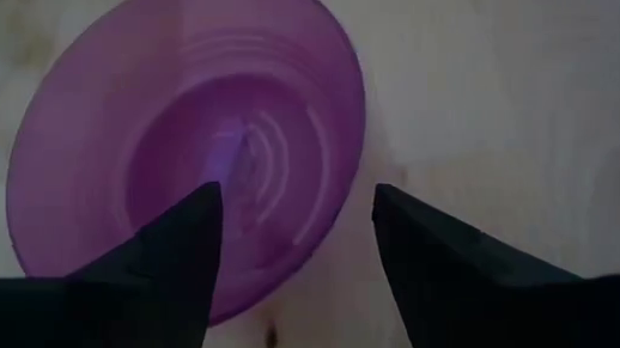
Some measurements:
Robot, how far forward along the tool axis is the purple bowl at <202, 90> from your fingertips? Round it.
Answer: 7 cm.
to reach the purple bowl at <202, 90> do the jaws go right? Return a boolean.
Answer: False
